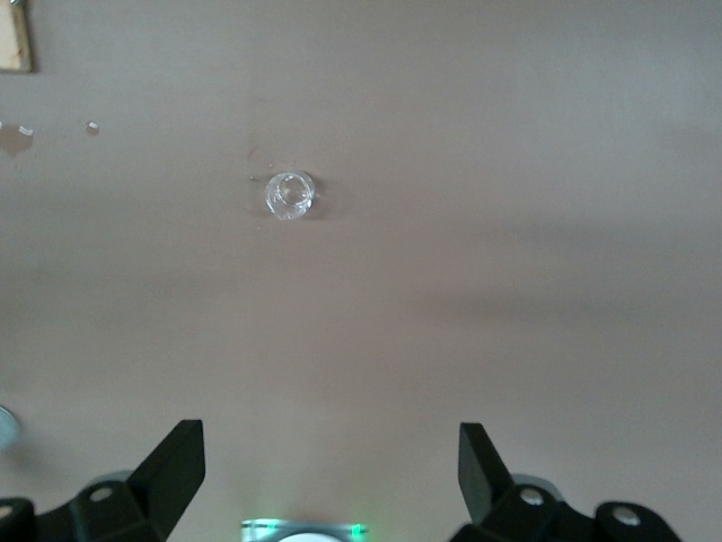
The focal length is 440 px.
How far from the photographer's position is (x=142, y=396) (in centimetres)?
61.3

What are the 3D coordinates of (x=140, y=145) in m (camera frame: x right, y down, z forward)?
(-0.259, -0.148, 0.502)

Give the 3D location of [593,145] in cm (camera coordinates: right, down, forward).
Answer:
(26.5, -14.7, 49.9)

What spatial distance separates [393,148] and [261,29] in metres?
0.189

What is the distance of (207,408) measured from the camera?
618 millimetres

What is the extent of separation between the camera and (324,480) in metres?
0.660

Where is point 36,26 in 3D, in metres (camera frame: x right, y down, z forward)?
(-0.349, -0.263, 0.463)

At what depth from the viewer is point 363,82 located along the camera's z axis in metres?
0.479

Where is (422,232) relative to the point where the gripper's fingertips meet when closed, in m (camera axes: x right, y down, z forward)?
(0.082, -0.110, 0.370)

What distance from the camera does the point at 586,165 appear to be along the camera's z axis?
50.7 cm

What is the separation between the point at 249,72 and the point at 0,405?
584 millimetres

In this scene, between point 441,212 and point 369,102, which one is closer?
point 369,102

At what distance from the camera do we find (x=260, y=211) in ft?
1.728

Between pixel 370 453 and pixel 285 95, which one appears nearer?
pixel 285 95

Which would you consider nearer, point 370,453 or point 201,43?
point 201,43

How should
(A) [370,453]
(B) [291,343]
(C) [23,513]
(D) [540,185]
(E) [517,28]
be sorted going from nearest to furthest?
(C) [23,513] → (E) [517,28] → (D) [540,185] → (B) [291,343] → (A) [370,453]

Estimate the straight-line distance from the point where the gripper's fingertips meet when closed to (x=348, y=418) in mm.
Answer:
482

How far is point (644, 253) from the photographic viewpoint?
1.774 ft

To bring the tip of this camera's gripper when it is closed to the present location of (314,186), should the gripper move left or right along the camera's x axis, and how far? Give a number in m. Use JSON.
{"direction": "left", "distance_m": 0.048}

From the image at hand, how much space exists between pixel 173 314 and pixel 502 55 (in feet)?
1.656

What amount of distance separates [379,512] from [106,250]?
21.63 inches

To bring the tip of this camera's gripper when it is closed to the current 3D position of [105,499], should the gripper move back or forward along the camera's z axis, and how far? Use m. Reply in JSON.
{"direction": "back", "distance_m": 0.061}

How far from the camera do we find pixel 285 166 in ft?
1.671

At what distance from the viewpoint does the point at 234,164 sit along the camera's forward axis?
50.8 cm

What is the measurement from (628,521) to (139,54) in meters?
0.565

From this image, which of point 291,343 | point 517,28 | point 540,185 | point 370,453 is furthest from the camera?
point 370,453

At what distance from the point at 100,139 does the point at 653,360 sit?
756 mm
